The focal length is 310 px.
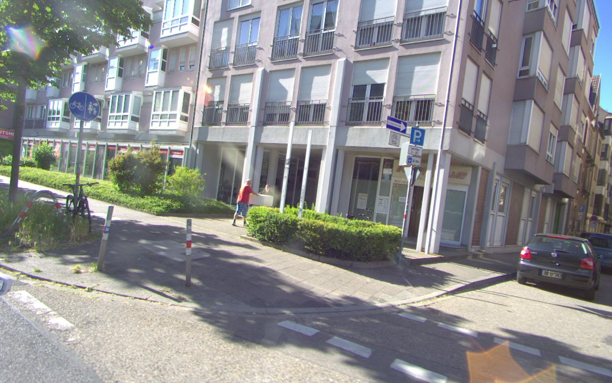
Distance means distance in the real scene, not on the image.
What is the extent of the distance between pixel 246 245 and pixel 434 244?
613 centimetres

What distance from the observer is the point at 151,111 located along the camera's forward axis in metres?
20.0

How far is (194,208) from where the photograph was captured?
1202 cm

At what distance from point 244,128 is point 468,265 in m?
10.7

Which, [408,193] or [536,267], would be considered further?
[408,193]

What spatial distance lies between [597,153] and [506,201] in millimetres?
29930

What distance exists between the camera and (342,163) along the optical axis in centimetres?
1230

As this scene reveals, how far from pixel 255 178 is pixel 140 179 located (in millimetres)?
4652

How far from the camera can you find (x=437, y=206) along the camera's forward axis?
33.5 feet

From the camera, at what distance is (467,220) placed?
1225 centimetres

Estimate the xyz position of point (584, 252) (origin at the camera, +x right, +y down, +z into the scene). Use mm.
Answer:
(6813, 1241, 7739)

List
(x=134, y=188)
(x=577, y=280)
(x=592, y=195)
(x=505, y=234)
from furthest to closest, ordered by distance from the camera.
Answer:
(x=592, y=195) > (x=505, y=234) > (x=134, y=188) > (x=577, y=280)

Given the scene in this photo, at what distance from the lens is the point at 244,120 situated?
49.8ft

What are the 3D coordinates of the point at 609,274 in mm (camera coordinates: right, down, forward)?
(13362, 3167, 13889)

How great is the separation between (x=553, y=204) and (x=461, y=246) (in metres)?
15.1

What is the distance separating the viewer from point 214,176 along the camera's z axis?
1785 cm

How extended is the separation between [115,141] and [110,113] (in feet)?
6.34

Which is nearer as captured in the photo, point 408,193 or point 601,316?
point 601,316

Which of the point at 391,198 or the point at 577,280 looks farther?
the point at 391,198

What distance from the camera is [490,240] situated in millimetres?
13999

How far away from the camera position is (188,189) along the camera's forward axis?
1349 cm

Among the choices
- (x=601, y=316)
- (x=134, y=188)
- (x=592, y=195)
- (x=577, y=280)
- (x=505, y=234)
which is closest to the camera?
(x=601, y=316)

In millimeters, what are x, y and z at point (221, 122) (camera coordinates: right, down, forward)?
(-4302, -3732, 15677)
